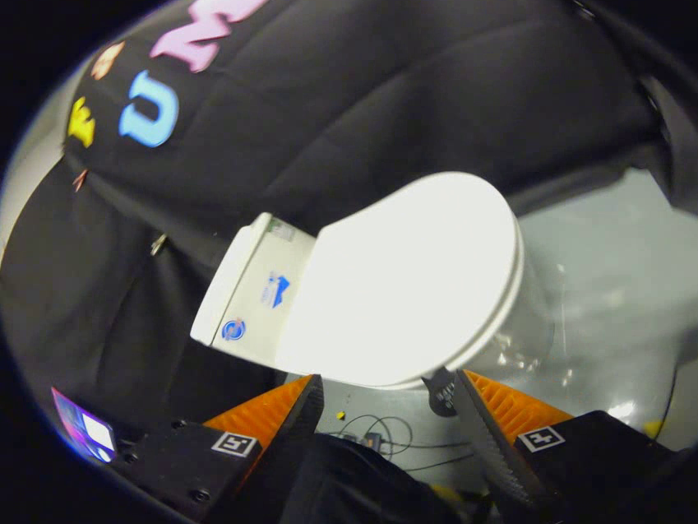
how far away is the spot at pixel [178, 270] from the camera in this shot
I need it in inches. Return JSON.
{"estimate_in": 47.6}
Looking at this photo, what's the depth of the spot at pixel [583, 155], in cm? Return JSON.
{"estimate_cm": 43.2}
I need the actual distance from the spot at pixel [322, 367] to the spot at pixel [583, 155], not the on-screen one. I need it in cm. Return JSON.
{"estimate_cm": 79.2}
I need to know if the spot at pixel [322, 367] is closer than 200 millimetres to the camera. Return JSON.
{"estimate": false}
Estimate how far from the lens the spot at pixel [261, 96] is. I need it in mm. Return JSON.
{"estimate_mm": 552}
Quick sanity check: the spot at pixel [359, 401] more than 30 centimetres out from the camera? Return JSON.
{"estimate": true}
